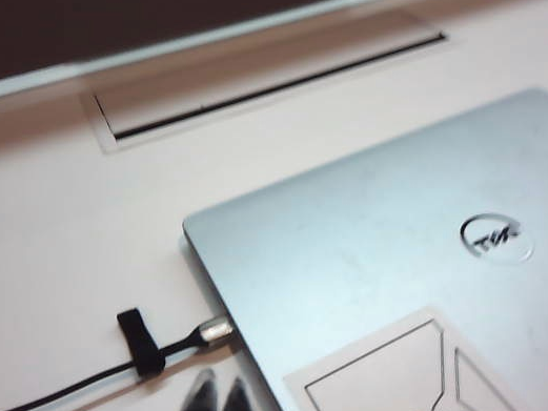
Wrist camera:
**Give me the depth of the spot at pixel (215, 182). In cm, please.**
Measured from the camera, the spot at pixel (215, 182) is 37cm away.

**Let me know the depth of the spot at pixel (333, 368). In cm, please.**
In camera coordinates, the spot at pixel (333, 368) has a depth of 23cm.

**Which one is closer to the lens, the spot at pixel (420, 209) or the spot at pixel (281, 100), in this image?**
Out of the spot at pixel (420, 209) and the spot at pixel (281, 100), closest to the camera is the spot at pixel (420, 209).

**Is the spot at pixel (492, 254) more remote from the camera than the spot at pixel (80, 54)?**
No

